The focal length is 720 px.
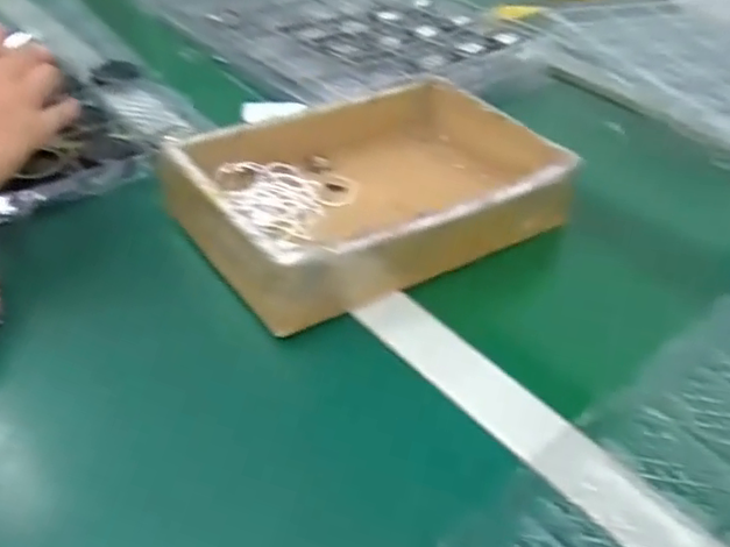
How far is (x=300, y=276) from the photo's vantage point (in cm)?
43.9

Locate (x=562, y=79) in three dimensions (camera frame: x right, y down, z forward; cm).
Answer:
(22.0, -21.6, 79.8)

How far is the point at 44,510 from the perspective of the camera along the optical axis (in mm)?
482

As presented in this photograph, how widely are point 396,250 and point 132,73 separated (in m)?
0.433

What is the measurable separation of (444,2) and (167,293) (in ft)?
1.942

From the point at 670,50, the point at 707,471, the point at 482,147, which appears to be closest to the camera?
the point at 707,471

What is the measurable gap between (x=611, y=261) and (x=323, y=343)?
425 mm

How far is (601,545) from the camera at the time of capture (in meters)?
0.365

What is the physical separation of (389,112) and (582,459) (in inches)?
14.14

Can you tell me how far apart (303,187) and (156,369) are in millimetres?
176

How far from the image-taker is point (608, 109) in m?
0.782

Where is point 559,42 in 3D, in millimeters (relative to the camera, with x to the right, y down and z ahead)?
(217, -259, 802)

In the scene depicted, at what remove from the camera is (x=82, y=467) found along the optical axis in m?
0.493

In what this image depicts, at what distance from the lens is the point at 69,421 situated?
1.656 ft

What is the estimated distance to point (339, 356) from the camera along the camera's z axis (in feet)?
1.553

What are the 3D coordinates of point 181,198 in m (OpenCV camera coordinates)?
(-0.134, -0.055, 0.525)

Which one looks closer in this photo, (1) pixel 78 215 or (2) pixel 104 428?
(2) pixel 104 428

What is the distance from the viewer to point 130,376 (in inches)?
20.17

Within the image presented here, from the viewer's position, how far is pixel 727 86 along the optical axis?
761mm

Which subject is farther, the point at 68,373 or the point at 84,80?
the point at 84,80

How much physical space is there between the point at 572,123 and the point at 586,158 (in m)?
0.042

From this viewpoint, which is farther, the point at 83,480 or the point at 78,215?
the point at 78,215

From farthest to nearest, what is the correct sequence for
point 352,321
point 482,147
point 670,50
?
point 670,50, point 482,147, point 352,321
